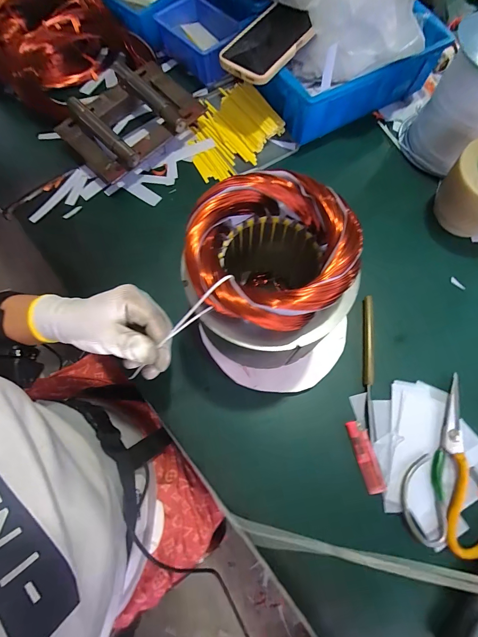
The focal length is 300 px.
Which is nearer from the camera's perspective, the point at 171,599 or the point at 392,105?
the point at 392,105

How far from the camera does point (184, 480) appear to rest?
0.498 m

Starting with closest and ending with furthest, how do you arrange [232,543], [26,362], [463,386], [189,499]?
[26,362] → [463,386] → [189,499] → [232,543]

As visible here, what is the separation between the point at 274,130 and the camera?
1.604 feet

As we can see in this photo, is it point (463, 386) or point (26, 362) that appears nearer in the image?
point (26, 362)

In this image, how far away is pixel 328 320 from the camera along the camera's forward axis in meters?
0.257

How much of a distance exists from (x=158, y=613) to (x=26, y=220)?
3.992 ft

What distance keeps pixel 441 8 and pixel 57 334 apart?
931mm

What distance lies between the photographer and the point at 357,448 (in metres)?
0.356

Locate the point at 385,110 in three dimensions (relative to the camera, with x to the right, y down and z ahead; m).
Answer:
(0.257, -0.364, 0.532)

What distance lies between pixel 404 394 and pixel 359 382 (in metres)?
0.055

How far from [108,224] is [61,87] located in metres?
0.288

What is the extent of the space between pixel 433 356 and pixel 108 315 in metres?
0.398

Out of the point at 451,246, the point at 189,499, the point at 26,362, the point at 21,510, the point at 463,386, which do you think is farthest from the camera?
the point at 189,499

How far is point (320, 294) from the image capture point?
0.218 metres

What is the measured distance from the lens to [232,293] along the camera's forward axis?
231mm

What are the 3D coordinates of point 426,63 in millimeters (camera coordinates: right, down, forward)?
(291, -398, 473)

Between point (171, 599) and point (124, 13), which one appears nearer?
point (124, 13)

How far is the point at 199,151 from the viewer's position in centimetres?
49.7

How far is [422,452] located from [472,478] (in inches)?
2.33

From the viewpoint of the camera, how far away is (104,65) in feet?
1.823

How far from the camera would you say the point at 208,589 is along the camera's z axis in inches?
40.09

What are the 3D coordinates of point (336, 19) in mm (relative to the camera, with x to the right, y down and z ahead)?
(127, -392, 398)
